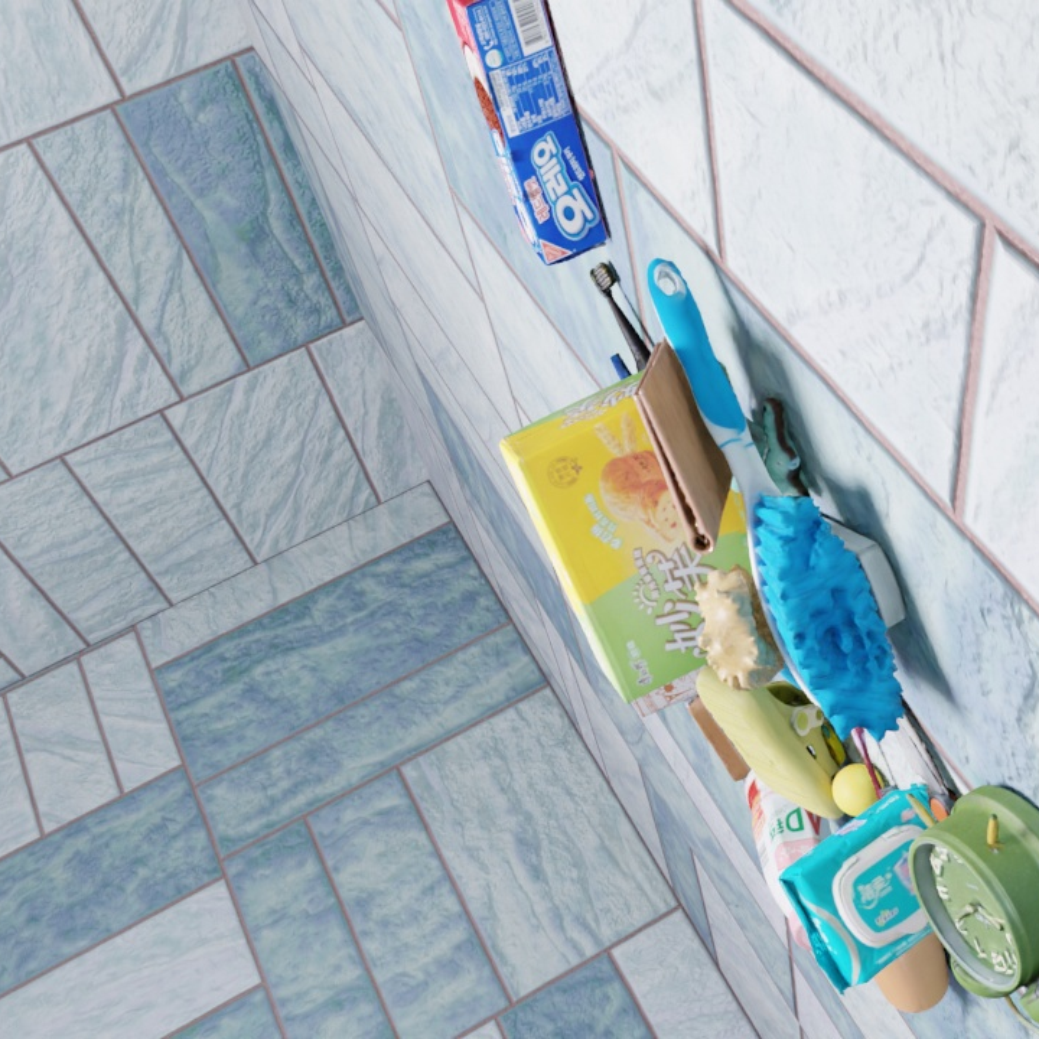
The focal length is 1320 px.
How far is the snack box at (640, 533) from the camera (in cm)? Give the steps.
Edges: (558, 411), (690, 689)
Real span across the line of sight ≈ 22.4 cm
Apparent span = √((690 - 558)² + (689 - 411)²) = 308 px
Distance from the camera = focal length × real span / apparent span = 1320 × 22.4 / 308 = 96.0 cm
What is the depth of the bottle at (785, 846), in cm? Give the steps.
Edges: (776, 794), (805, 949)
Real span across the line of sight ≈ 13.7 cm
Apparent span = √((805 - 776)² + (949 - 794)²) = 158 px
Distance from the camera = focal length × real span / apparent span = 1320 × 13.7 / 158 = 114.5 cm
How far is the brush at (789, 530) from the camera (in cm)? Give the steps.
Edges: (665, 259), (844, 734)
Real span across the line of sight ≈ 31.3 cm
Apparent span = √((844 - 665)² + (734 - 259)²) = 508 px
Distance from the camera = focal length × real span / apparent span = 1320 × 31.3 / 508 = 81.3 cm
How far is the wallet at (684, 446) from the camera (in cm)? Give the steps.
Edges: (649, 359), (718, 533)
Real span across the line of sight ≈ 11.8 cm
Apparent span = √((718 - 649)² + (533 - 359)²) = 187 px
Distance from the camera = focal length × real span / apparent span = 1320 × 11.8 / 187 = 83.3 cm
